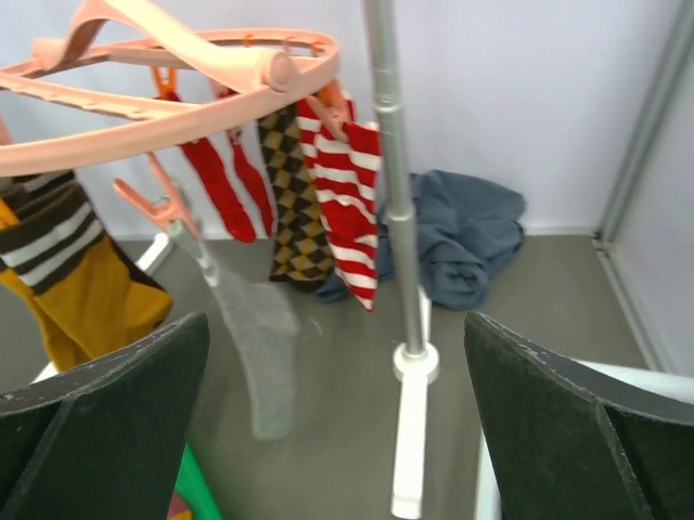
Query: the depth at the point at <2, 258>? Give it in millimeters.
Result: Roughly 327 millimeters.
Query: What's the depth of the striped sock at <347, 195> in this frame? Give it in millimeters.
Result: It's 412 millimeters away.
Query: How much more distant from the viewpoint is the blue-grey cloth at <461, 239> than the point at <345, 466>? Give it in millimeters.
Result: by 169 millimeters
